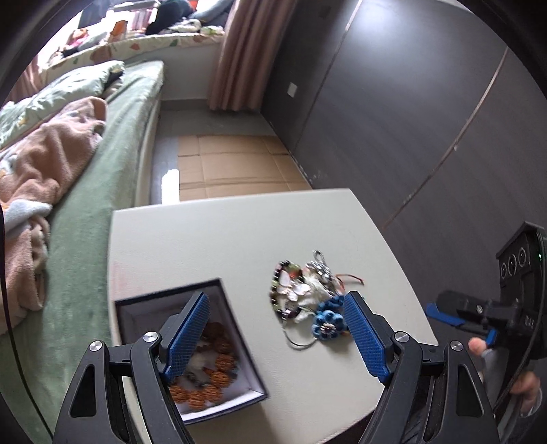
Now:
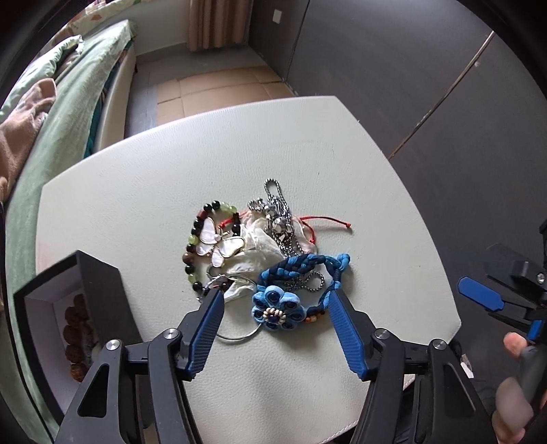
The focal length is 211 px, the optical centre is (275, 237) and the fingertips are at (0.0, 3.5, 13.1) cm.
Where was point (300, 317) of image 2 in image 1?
[342, 329]
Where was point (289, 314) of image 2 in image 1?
[337, 326]
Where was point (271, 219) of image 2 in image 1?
[321, 274]
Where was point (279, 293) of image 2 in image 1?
[333, 314]
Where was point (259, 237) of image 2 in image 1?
[318, 284]
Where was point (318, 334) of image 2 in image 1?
[348, 343]
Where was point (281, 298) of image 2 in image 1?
[334, 317]
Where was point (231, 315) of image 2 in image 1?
[298, 330]
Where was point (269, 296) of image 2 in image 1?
[326, 316]
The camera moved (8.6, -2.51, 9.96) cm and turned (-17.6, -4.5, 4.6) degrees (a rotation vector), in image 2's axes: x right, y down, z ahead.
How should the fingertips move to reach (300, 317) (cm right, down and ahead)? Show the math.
In image 1: (342, 329)
Lens distortion: too large to triangulate
Depth by eye ≈ 13.8 cm
Right of the camera ≈ 1.8 cm
Down from the camera ≈ 5.6 cm
From the fingertips = (right, down, depth) − fingertips = (1.8, 5.6, 13.8) − (0.0, 3.5, 13.1) = (1.8, 2.1, 0.7) cm
Is that point where the fingertips would close? no
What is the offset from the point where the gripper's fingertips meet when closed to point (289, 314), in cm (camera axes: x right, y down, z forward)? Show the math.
In image 1: (337, 326)
Lens distortion: too large to triangulate
Depth by eye ≈ 13.6 cm
Right of the camera ≈ 1.0 cm
Down from the camera ≈ 5.2 cm
From the fingertips = (right, down, depth) − fingertips = (1.0, 5.2, 13.6) − (0.0, 3.5, 13.1) = (1.0, 1.7, 0.5) cm
Is that point where the fingertips would close? maybe
